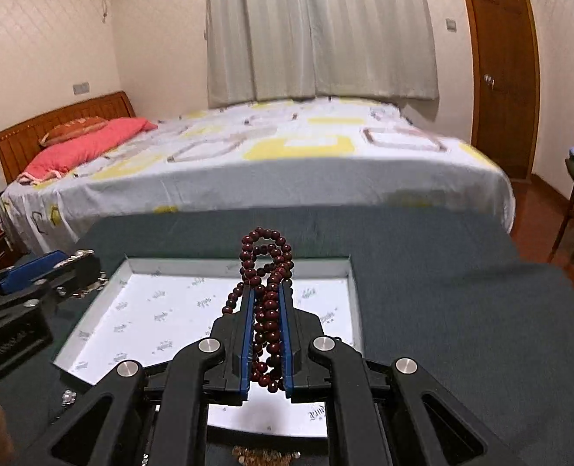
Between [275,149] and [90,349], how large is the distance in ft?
1.82

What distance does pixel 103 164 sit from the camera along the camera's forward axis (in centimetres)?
86.0

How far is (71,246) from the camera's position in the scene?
734 millimetres

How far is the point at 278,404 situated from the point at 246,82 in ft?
6.37

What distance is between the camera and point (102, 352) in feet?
0.79

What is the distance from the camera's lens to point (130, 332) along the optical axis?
0.887ft

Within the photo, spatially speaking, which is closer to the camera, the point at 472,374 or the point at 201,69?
the point at 472,374

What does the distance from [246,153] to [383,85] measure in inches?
56.40

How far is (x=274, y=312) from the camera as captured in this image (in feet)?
0.36

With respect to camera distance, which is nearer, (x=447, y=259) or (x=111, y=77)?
(x=447, y=259)

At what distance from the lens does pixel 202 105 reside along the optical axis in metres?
1.86

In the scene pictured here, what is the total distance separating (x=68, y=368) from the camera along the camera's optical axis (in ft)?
0.68

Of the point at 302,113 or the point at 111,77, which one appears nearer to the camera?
the point at 302,113

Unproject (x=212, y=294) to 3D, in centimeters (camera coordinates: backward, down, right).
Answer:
(-32.4, 7.8, -9.4)

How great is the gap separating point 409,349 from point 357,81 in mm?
1766

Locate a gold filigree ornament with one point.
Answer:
(265, 460)

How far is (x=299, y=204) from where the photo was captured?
548mm

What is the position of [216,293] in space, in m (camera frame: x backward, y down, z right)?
(-0.325, 0.077, -0.089)
